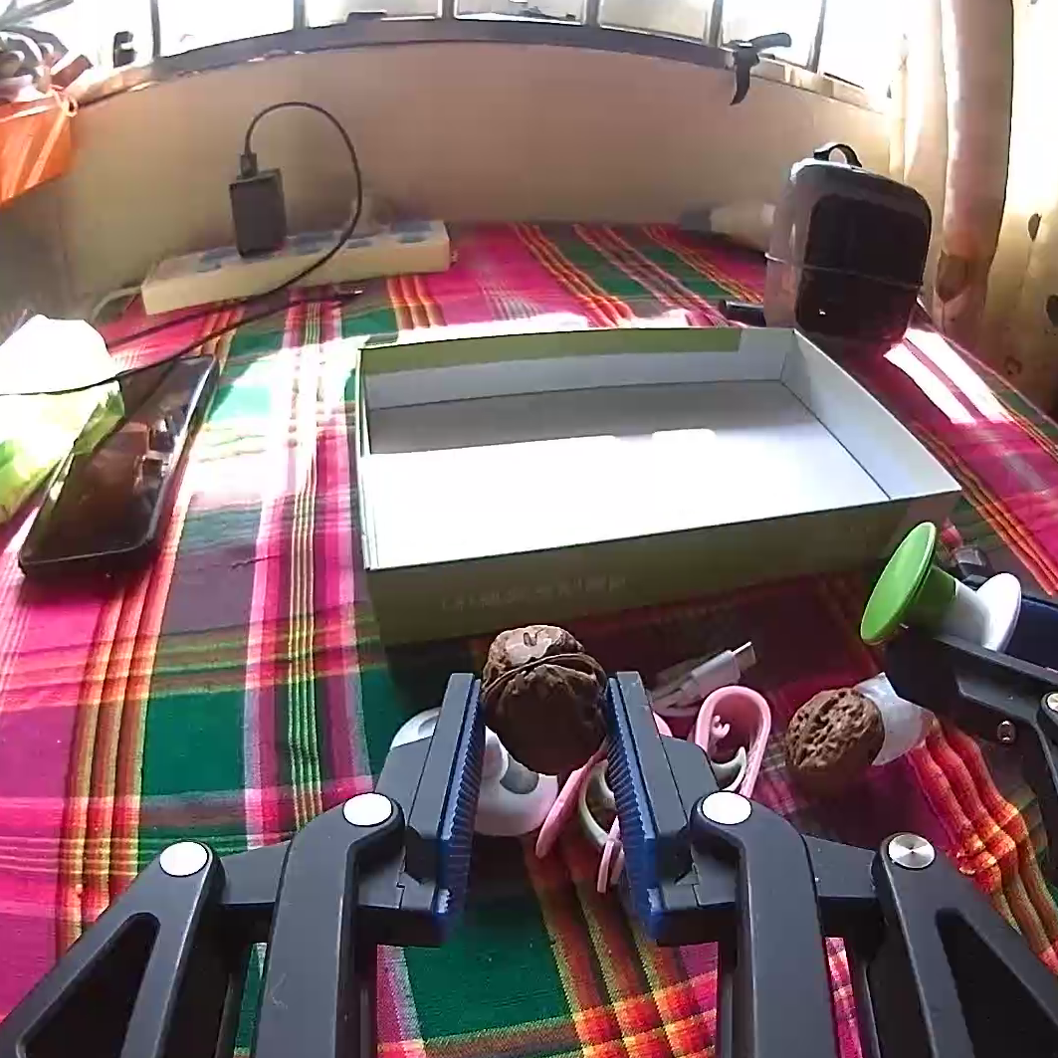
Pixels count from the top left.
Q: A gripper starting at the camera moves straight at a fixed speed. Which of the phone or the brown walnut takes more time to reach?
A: the phone
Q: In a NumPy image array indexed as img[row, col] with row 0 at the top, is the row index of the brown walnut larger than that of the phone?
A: yes
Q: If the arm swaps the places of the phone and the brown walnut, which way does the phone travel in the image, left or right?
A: right
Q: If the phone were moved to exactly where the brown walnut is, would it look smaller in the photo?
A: no
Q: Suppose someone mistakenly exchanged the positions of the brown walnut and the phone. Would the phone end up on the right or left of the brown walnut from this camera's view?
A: right
